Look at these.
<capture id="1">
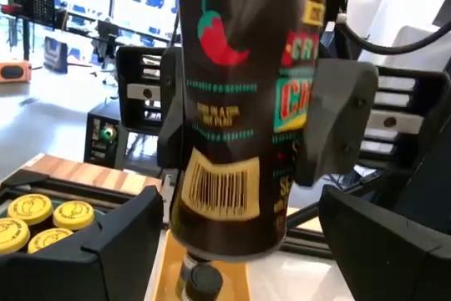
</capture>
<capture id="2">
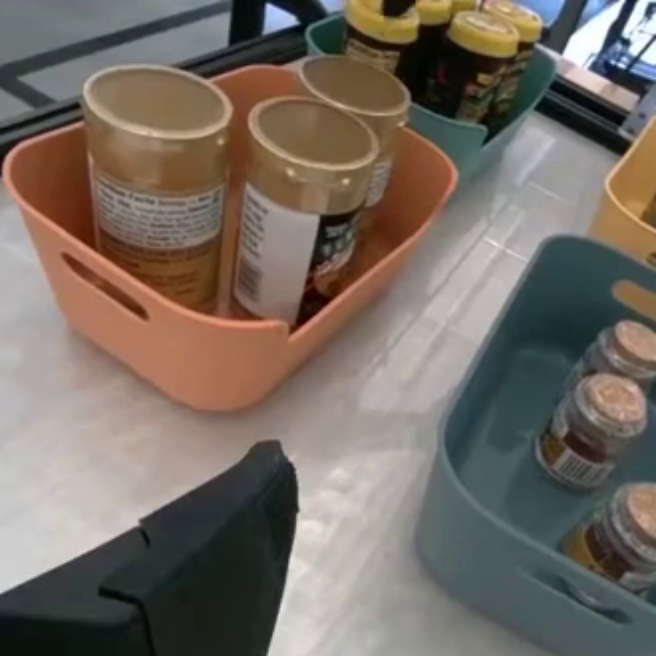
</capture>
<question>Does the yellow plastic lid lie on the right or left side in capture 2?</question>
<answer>right</answer>
